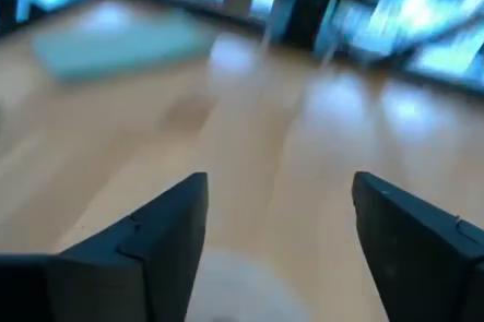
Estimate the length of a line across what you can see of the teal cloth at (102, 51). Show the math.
True size ≈ 23.9 cm
Edge pixels: (41, 60), (214, 35)
Apparent size = √((214 − 41)² + (60 − 35)²) = 175 px
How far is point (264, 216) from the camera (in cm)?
30.7
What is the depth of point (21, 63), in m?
0.412
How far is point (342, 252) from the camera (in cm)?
29.2
